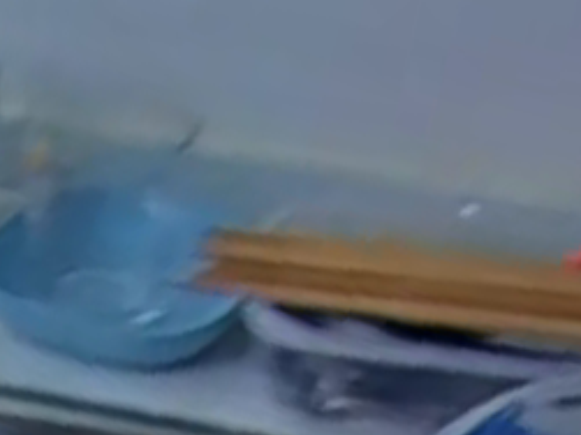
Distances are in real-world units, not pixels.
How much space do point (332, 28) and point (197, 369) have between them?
17.7cm

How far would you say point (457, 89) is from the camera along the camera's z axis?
867mm

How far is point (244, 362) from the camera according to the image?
794mm

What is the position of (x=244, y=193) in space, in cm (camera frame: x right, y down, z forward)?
(-2.4, -1.3, 89.6)

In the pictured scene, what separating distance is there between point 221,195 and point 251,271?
117 millimetres

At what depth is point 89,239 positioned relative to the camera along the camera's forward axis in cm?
86.4

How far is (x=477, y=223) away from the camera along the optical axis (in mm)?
927

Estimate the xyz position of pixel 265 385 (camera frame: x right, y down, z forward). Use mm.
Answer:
(-12, 78, 792)

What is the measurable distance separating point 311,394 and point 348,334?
0.035 m

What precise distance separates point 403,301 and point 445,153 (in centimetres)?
16.9

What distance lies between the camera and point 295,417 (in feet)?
2.590

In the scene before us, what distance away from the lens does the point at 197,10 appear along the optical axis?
2.783 feet

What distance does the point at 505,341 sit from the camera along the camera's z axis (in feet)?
2.541

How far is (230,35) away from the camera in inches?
33.83

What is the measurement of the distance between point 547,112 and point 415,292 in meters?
0.162

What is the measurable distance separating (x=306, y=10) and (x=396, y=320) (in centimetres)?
15.7

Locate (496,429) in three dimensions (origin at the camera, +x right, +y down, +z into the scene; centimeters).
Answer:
(7.8, 8.1, 65.6)

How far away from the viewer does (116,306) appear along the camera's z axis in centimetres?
85.1
